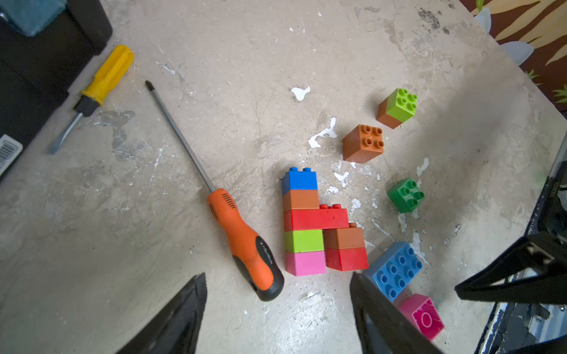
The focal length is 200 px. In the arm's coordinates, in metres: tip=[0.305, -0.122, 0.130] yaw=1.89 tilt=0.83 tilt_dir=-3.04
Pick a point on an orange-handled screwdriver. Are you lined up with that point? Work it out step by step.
Orange-handled screwdriver: pixel (245, 242)
Spot straight below the gripper: (259, 269)
Error right in the picture ≈ -0.013 m
Error up in the picture ≈ 0.021 m
Picture right, in the arm's axes = (cos(yaw), sin(yaw)) = (cos(1.89), sin(1.89)) = (-0.314, 0.949)
Picture up, in the arm's axes = (-sin(yaw), cos(yaw)) = (-0.949, -0.314)
Move = error right × picture right + error up × picture up = -0.013 × (-0.314, 0.949) + 0.021 × (-0.949, -0.314) = (-0.016, -0.019) m
Goal = tip + move = (0.305, -0.122) + (-0.016, -0.019) = (0.289, -0.141) m
Length of the move = √((-0.016)² + (-0.019)²) = 0.025 m
Lined up (within 0.02 m)? 0.025 ≥ 0.02, so no
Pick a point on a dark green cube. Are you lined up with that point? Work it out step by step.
Dark green cube: pixel (406, 194)
Spot straight below the gripper: (259, 269)
Error right in the picture ≈ 0.186 m
Error up in the picture ≈ 0.076 m
Picture right, in the arm's axes = (cos(yaw), sin(yaw)) = (cos(1.89), sin(1.89)) = (-0.314, 0.949)
Picture up, in the arm's axes = (-sin(yaw), cos(yaw)) = (-0.949, -0.314)
Move = error right × picture right + error up × picture up = 0.186 × (-0.314, 0.949) + 0.076 × (-0.949, -0.314) = (-0.131, 0.153) m
Goal = tip + move = (0.305, -0.122) + (-0.131, 0.153) = (0.174, 0.031) m
Length of the move = √((-0.131)² + 0.153²) = 0.201 m
Lined up (within 0.02 m)? 0.201 ≥ 0.02, so no
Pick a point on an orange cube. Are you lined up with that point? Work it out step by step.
Orange cube: pixel (363, 143)
Spot straight below the gripper: (259, 269)
Error right in the picture ≈ 0.120 m
Error up in the picture ≈ 0.126 m
Picture right, in the arm's axes = (cos(yaw), sin(yaw)) = (cos(1.89), sin(1.89)) = (-0.314, 0.949)
Picture up, in the arm's axes = (-sin(yaw), cos(yaw)) = (-0.949, -0.314)
Move = error right × picture right + error up × picture up = 0.120 × (-0.314, 0.949) + 0.126 × (-0.949, -0.314) = (-0.157, 0.074) m
Goal = tip + move = (0.305, -0.122) + (-0.157, 0.074) = (0.148, -0.048) m
Length of the move = √((-0.157)² + 0.074²) = 0.174 m
Lined up (within 0.02 m)? 0.174 ≥ 0.02, so no
